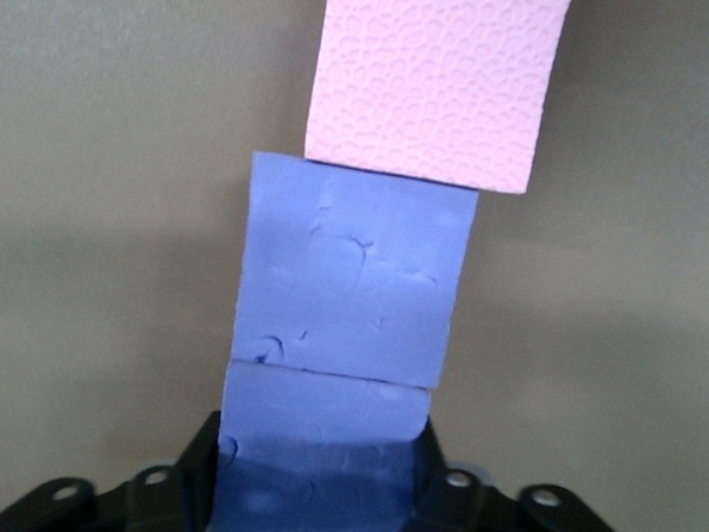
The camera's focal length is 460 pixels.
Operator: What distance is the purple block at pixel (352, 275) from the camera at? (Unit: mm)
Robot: The purple block at pixel (352, 275) has a depth from the camera of 123 millimetres.
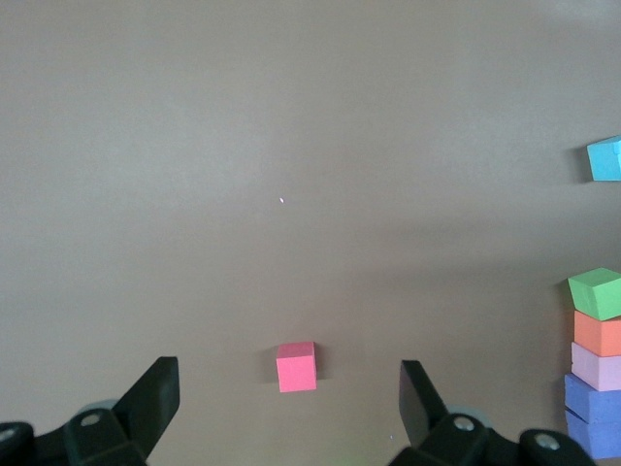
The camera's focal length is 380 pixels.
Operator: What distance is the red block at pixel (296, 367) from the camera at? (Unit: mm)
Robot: The red block at pixel (296, 367) has a depth from the camera of 616 millimetres.
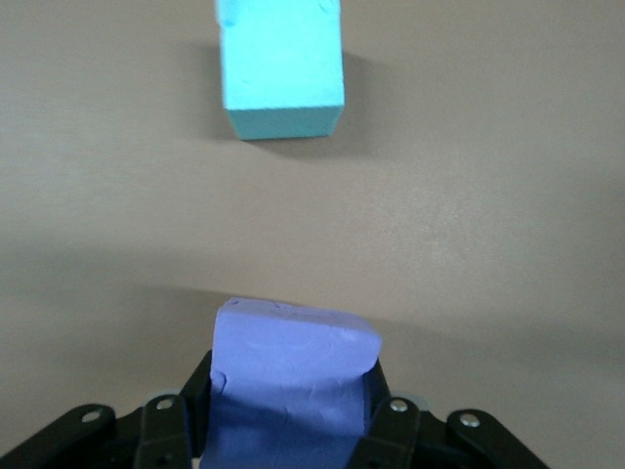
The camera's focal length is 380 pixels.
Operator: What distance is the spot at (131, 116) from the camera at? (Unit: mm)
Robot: The spot at (131, 116) has a depth from the camera of 236 millimetres.
